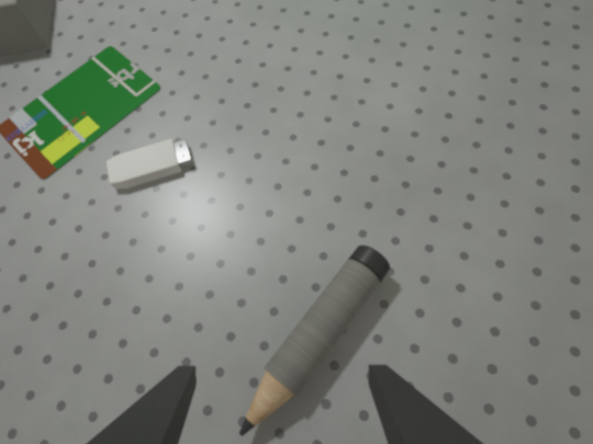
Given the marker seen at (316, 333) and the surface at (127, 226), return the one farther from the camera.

The surface at (127, 226) is the farther one.

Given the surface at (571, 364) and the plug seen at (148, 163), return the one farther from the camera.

The plug seen at (148, 163) is the farther one.

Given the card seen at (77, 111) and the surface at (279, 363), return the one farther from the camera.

The card seen at (77, 111) is the farther one.

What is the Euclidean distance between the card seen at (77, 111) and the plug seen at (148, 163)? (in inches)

About 2.7 in, straight-line.

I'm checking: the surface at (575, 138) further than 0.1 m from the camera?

Yes

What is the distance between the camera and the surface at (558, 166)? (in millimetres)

Depth: 209 mm.

